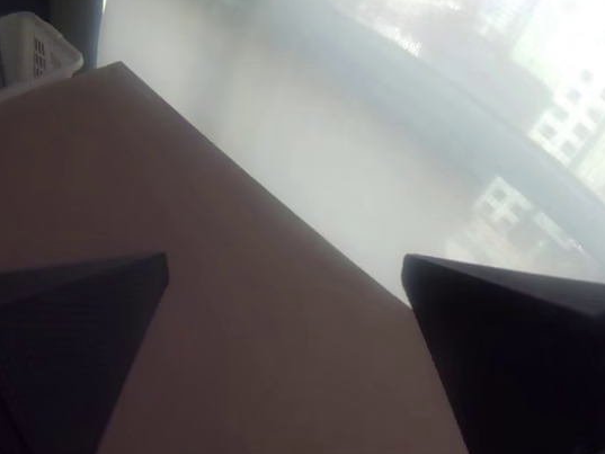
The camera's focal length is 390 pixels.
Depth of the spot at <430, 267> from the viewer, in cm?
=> 9.6 centimetres from the camera.
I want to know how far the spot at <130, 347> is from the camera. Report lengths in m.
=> Looks like 0.085 metres.
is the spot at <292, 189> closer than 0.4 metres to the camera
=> no
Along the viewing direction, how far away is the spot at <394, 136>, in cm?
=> 59.0 centimetres, roughly.
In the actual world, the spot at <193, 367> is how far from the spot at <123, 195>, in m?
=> About 0.246 metres apart.
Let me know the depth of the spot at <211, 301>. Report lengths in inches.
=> Its depth is about 17.0 inches.
